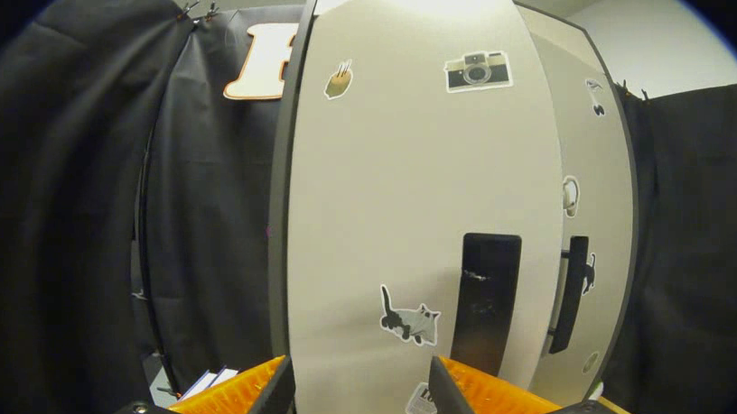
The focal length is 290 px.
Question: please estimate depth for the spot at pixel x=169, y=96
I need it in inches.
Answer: 22.3 inches

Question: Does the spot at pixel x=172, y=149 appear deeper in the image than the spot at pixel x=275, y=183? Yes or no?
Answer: yes

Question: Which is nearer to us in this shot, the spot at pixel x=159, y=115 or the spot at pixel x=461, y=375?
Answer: the spot at pixel x=461, y=375

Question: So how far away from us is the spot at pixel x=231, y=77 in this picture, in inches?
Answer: 24.1 inches

